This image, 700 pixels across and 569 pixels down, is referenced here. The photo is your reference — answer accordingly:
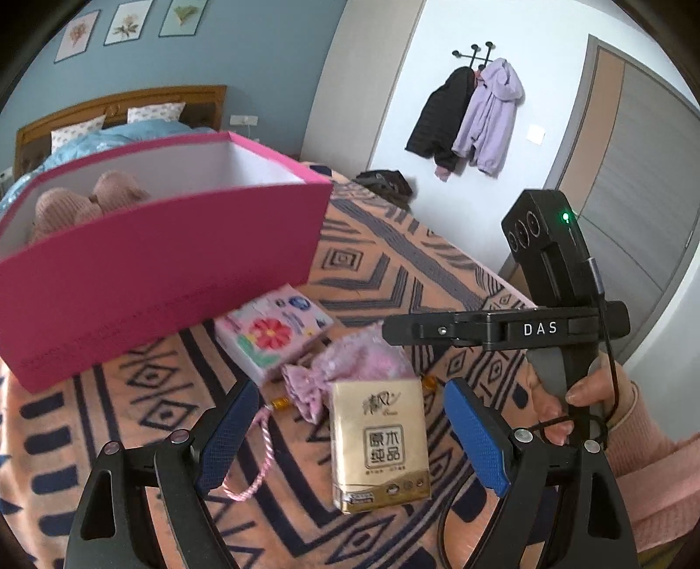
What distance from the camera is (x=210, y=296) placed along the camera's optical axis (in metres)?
0.18

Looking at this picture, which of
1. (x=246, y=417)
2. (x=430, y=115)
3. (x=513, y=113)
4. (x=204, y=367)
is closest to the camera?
(x=246, y=417)

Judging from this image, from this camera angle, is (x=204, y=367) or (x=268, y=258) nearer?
(x=204, y=367)

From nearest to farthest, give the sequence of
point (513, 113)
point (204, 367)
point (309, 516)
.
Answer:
1. point (309, 516)
2. point (204, 367)
3. point (513, 113)

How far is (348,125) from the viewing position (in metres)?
1.72

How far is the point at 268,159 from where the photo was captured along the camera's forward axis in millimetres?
244

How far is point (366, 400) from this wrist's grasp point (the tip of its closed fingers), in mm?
15

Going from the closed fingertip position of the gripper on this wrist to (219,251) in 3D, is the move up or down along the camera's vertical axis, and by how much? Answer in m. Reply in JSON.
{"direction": "up", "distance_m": 0.073}

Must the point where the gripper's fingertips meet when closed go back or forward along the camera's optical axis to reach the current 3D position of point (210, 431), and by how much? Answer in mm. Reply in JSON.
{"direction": "back", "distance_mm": 61}

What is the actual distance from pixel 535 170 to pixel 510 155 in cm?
15.7

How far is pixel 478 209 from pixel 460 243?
236 millimetres

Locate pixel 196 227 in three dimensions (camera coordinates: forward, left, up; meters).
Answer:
(0.138, 0.094, 0.049)

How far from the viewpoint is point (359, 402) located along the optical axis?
13.3 cm

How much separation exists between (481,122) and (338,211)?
1180mm

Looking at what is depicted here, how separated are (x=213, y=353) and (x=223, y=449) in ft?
0.39

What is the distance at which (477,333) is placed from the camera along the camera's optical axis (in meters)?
0.14

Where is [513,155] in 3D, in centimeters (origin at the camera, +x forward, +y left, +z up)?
(104.9, -83.6, 79.8)

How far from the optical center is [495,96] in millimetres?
904

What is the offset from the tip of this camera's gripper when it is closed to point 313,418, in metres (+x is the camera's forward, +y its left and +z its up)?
(0.024, 0.024, -0.032)

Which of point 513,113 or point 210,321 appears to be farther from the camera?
point 513,113

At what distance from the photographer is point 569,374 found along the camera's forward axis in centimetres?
14.4

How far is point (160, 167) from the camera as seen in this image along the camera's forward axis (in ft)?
0.81

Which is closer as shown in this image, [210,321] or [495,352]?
[210,321]

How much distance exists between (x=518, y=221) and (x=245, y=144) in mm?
306

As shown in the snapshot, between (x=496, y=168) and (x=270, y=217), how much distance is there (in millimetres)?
1399

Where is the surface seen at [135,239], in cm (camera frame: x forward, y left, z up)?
(11.0, 12.0, 3.9)

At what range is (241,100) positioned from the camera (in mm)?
1503
